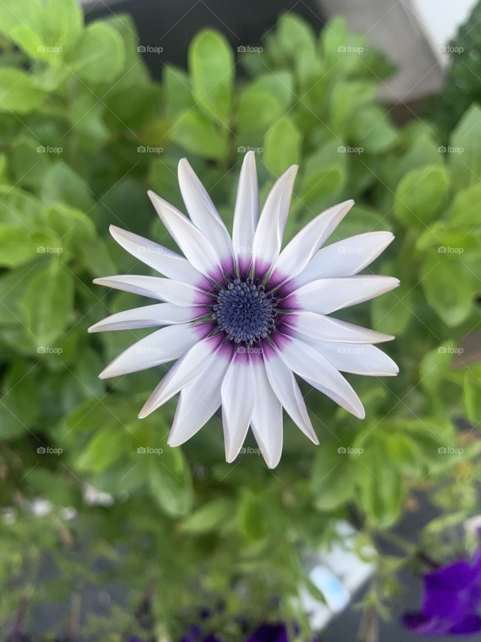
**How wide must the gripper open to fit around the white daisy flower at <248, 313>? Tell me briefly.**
About 5.9 cm across.

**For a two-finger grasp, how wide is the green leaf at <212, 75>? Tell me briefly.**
About 1.4 cm.

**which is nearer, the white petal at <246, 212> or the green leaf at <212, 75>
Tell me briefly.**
The white petal sits closer.

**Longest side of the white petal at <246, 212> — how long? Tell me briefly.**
Best guess, 2.3 cm.

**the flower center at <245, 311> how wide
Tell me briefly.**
Around 1.3 cm across.

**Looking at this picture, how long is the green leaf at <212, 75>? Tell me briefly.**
3.1 cm, roughly.

